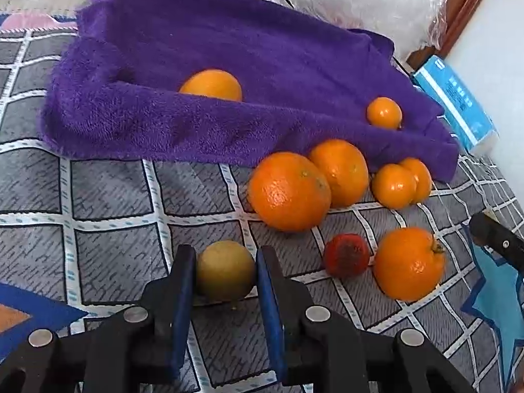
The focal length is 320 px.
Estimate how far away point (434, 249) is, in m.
0.136
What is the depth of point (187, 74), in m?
0.212
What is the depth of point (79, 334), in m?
0.069
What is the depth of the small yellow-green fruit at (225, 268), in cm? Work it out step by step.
Real size ≈ 2.3 cm
Opposite edges: (225, 302), (226, 239)
Size in the image = √((226 - 225)² + (302 - 239)²) = 63 px
Depth = focal length · real size / size in the image = 320 · 2.3 / 63 = 11.7 cm
